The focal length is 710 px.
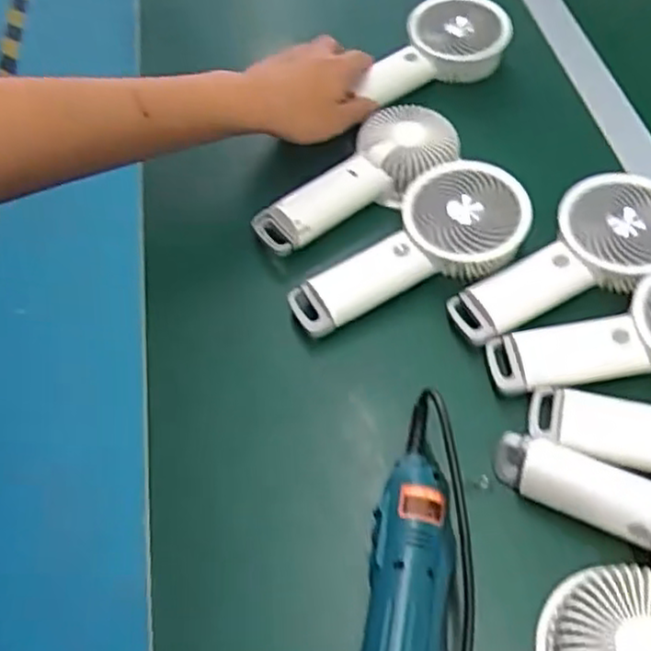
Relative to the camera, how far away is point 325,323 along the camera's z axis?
1.584ft

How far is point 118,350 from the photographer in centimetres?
115.4

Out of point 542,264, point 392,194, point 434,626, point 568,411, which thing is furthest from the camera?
point 392,194

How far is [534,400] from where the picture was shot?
1.480 feet

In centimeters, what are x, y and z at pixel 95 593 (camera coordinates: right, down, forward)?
(-34.5, 40.2, 115.1)

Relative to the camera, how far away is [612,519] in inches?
15.26

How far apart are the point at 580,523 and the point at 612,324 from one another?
0.133 metres

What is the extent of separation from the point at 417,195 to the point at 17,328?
90.6 cm

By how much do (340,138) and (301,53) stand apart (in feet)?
0.236

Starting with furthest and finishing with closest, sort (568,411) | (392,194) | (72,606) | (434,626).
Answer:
(72,606)
(392,194)
(568,411)
(434,626)

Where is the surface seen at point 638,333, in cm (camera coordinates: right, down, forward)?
(20.5, 0.5, 45.0)

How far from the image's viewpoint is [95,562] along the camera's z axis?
1.155 m

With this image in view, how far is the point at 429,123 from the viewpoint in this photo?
554 mm

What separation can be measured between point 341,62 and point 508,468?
0.331 m

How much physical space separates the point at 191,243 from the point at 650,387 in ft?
1.246

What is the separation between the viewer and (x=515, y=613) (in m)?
0.401

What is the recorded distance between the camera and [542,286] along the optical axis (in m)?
0.482

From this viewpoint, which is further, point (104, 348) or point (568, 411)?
point (104, 348)

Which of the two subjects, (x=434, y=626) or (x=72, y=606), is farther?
(x=72, y=606)

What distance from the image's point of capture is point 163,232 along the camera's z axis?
2.037 ft

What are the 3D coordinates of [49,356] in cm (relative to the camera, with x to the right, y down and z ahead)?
(-44.1, 4.6, 119.1)

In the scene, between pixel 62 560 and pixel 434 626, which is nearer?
pixel 434 626

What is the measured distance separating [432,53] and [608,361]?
1.057 feet
